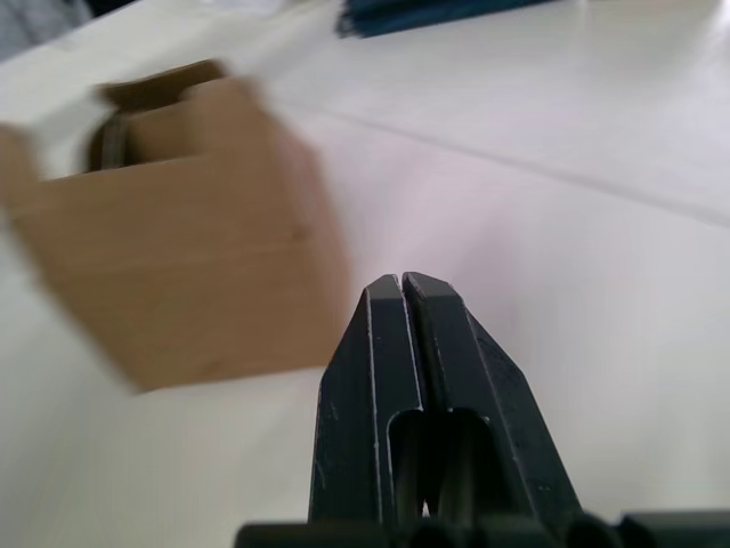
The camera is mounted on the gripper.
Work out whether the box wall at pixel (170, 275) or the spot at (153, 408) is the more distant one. the spot at (153, 408)
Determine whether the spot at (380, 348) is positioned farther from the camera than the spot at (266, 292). no
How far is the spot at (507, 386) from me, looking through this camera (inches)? about 2.5 inches
